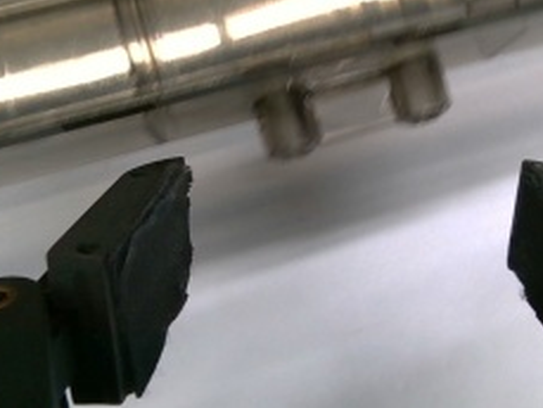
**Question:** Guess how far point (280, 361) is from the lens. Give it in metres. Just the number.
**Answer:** 0.143

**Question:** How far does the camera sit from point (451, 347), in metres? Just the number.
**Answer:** 0.144

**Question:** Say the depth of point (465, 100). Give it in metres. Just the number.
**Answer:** 0.143

